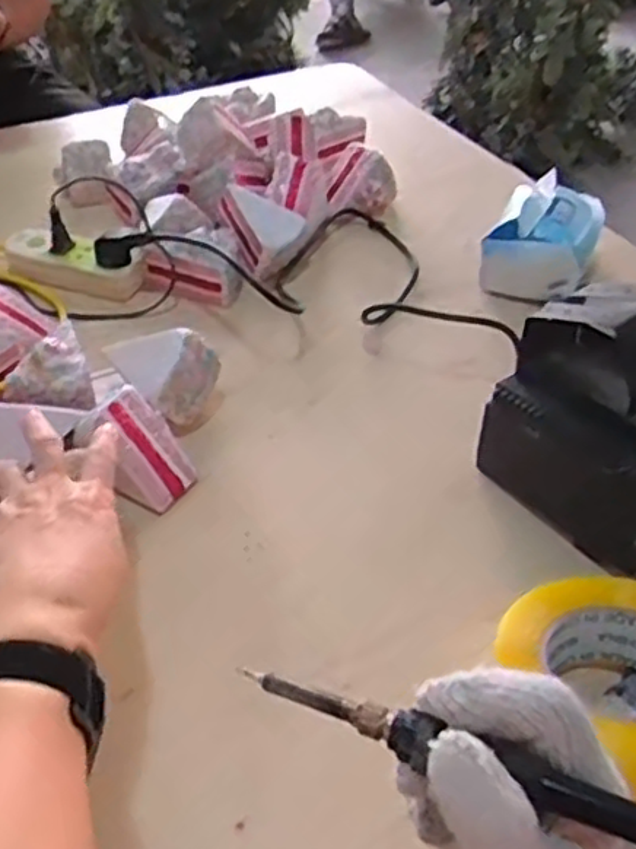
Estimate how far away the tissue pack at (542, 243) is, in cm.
82.1
